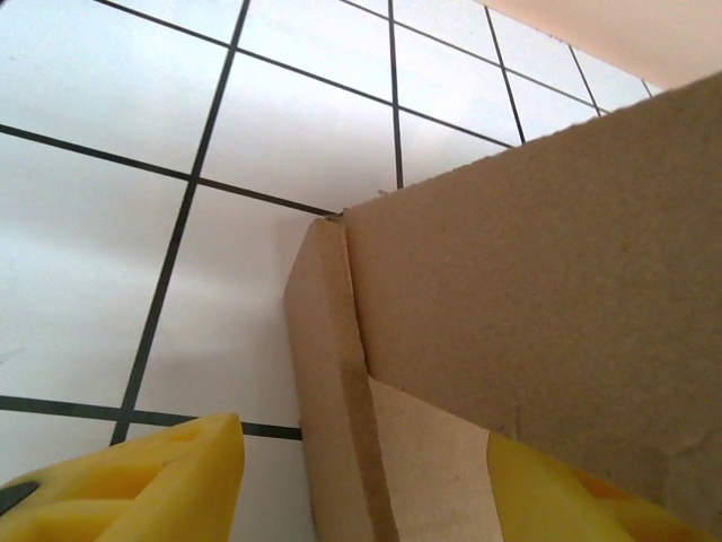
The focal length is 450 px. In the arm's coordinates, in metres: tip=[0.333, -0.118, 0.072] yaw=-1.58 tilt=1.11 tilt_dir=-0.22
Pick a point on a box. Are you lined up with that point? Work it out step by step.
Box: pixel (582, 287)
Spot straight below the gripper: (313, 468)
Error right in the picture ≈ 0.008 m
Error up in the picture ≈ 0.006 m
Picture right, in the arm's axes = (cos(yaw), sin(yaw)) = (cos(-1.58), sin(-1.58)) = (-0.009, -1.000)
Picture up, in the arm's axes = (-sin(yaw), cos(yaw)) = (1.000, -0.009)
Move = error right * picture right + error up * picture up = 0.008 * (-0.009, -1.000) + 0.006 * (1.000, -0.009) = (0.006, -0.008) m
Target = tip + move = (0.333, -0.118) + (0.006, -0.008) = (0.339, -0.126) m
Distance to move = sqrt(0.006^2 + (-0.008)^2) = 0.010 m
Lined up (within 0.02 m)? 0.010 < 0.02, so yes
